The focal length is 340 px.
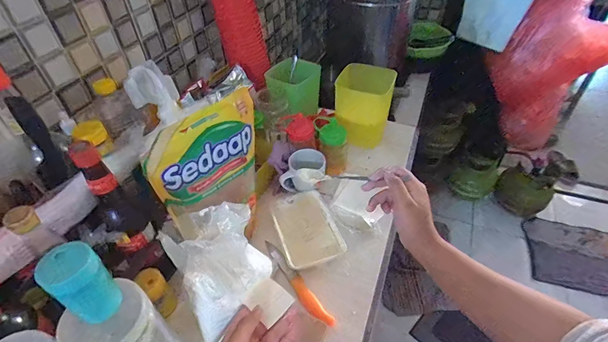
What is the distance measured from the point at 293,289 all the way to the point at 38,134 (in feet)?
1.492

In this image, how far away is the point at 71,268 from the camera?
326mm

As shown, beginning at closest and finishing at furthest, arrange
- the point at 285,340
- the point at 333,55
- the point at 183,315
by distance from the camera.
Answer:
the point at 285,340 < the point at 183,315 < the point at 333,55

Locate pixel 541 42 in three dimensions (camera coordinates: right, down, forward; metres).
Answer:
(0.834, -0.451, 1.200)

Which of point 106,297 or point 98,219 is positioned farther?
point 98,219

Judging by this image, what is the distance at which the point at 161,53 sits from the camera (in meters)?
0.741

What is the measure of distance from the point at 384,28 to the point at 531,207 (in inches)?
55.52

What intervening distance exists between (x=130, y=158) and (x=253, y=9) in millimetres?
458

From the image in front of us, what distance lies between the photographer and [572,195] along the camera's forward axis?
208.0 centimetres

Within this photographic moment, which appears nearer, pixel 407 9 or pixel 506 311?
pixel 506 311

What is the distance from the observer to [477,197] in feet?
6.418

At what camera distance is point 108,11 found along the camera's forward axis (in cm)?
59.9

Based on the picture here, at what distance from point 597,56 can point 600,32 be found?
24.0cm

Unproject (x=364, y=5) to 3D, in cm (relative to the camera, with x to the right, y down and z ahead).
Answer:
(21.2, -58.3, 120.2)

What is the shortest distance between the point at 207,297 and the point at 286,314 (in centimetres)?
15.4

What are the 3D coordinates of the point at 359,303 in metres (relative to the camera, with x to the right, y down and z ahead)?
(0.099, 0.235, 0.606)

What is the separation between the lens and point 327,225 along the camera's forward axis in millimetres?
689

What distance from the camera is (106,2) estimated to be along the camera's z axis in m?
0.594

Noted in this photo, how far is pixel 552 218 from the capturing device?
6.675ft

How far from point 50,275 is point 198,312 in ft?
0.850

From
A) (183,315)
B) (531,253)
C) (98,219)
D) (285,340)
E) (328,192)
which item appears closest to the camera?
(285,340)

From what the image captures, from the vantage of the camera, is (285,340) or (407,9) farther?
(407,9)

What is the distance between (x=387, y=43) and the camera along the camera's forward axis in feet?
4.262
